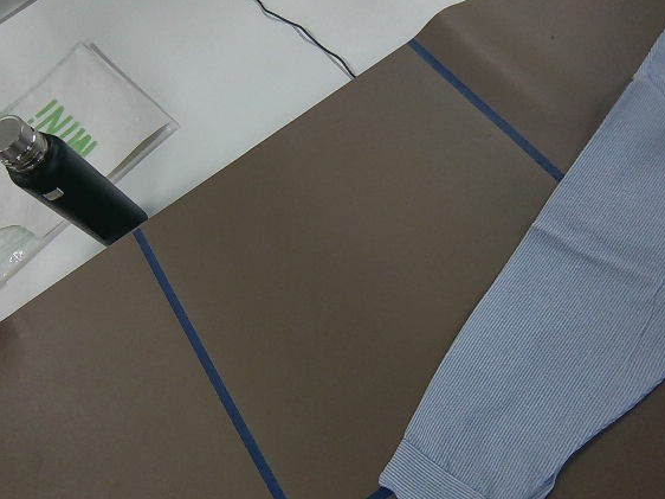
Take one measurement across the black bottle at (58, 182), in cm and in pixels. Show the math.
Physical size ≈ 6.6 cm
Endpoints: (42, 202), (81, 157)
Size in pixels = √((81 - 42)² + (202 - 157)²) = 60 px
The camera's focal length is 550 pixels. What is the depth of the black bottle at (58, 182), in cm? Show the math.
Distance = focal length × physical size / size in pixels = 550 × 6.6 / 60 = 60.5 cm
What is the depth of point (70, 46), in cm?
94.8
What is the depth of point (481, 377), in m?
0.497
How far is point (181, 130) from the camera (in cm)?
82.7
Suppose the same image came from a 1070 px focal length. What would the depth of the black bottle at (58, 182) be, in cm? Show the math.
Distance = focal length × physical size / size in pixels = 1070 × 6.6 / 60 = 117.7 cm
